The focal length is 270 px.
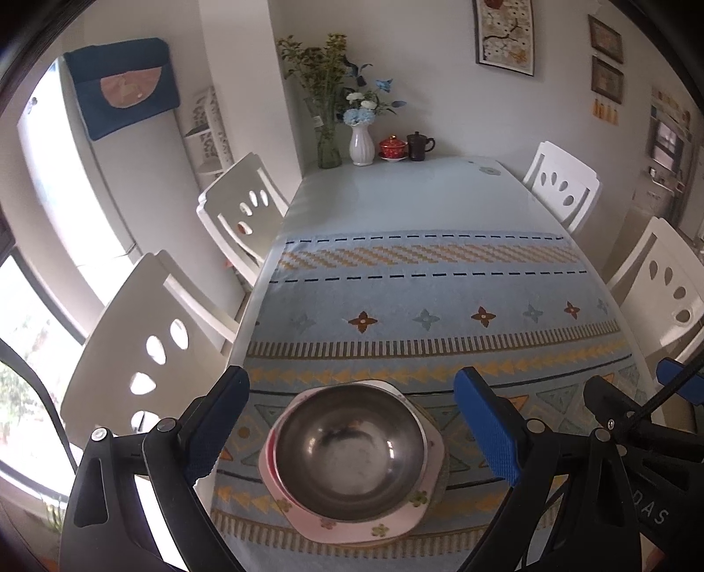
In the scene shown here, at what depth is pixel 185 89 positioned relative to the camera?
0.723 meters

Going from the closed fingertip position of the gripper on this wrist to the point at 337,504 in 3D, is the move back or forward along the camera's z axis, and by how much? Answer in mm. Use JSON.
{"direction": "forward", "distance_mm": 29}

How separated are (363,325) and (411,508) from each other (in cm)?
27.7

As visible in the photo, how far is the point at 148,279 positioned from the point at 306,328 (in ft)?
0.930

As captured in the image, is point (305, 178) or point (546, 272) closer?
point (546, 272)

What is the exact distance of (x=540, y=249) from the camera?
1.650 ft

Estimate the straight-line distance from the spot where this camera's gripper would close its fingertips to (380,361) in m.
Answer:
0.254

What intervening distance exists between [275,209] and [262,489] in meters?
0.754

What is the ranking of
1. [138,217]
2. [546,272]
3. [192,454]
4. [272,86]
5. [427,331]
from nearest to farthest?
[192,454]
[427,331]
[546,272]
[272,86]
[138,217]

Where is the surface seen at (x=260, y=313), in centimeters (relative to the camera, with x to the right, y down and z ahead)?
(-15.7, 3.5, 46.1)

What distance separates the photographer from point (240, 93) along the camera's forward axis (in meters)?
0.650

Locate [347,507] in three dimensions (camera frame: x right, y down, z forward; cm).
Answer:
(-0.1, 15.9, 15.5)

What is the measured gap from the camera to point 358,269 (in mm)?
514

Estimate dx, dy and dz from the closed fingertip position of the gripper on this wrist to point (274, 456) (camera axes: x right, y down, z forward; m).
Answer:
(-0.058, 0.093, 0.048)

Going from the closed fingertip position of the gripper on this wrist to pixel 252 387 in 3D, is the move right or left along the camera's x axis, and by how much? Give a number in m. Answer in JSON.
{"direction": "left", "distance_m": 0.141}

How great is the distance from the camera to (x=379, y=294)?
18.23 inches

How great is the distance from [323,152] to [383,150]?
0.223 meters

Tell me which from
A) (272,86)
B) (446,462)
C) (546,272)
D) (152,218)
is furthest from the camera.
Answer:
(152,218)

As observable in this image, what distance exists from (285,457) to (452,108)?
1135mm

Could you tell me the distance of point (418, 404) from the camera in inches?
12.64

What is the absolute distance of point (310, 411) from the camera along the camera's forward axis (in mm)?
210

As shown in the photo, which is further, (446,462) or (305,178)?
(305,178)

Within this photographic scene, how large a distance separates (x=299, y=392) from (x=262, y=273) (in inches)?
11.11

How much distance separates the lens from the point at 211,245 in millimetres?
1204

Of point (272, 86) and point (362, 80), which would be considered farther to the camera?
point (362, 80)

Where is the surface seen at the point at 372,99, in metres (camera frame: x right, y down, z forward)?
(0.082, -0.675, 0.760)

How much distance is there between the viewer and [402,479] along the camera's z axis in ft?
0.560
